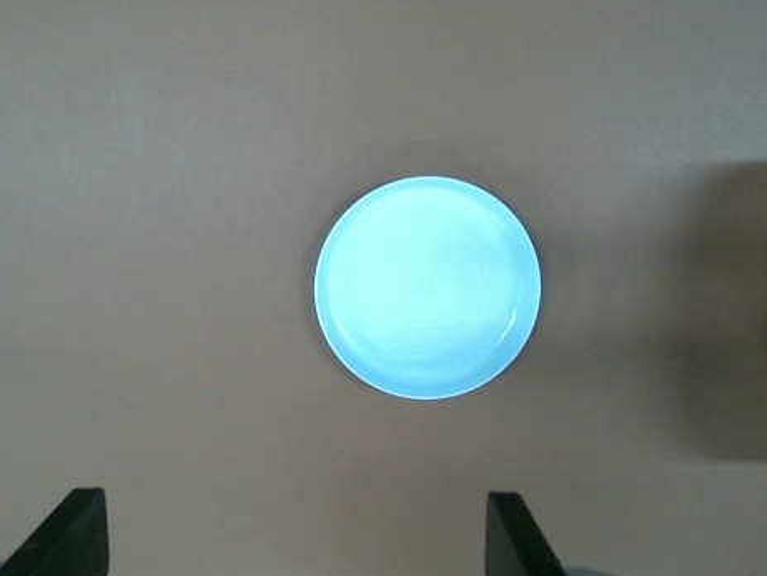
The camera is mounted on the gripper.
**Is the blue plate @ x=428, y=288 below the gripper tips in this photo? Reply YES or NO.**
NO

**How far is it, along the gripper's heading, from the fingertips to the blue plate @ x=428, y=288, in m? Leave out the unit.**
0.379

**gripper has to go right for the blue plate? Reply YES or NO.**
YES

